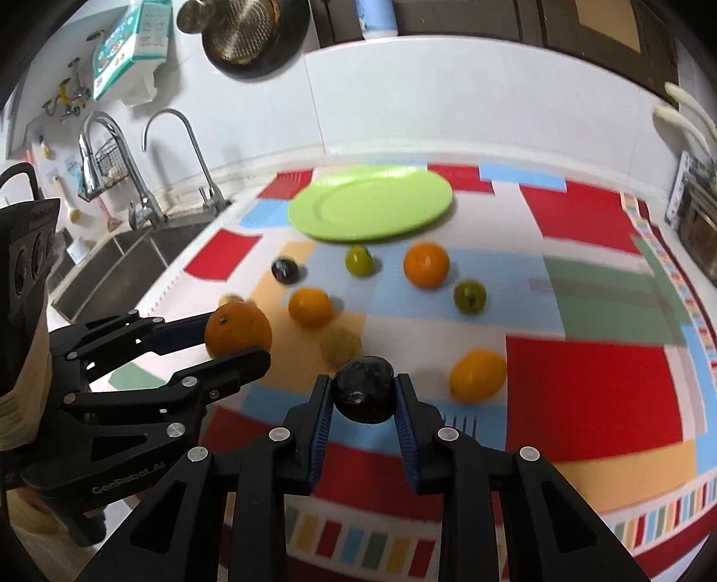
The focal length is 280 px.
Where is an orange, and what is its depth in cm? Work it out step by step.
Location: (426, 263)
Edge pixels: (403, 265), (449, 265)
Size in pixels = 449 - 403 = 46 px
Real size ≈ 3.8 cm
Distance = focal length * real size / size in pixels = 280 * 3.8 / 46 = 23.1 cm
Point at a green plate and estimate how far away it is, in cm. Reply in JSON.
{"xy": [369, 203], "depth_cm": 35.3}
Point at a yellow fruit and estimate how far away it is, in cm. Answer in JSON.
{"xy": [479, 372], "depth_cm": 14.5}
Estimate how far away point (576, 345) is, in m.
0.17
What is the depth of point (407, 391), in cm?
9.8
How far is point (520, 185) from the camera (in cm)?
35.3
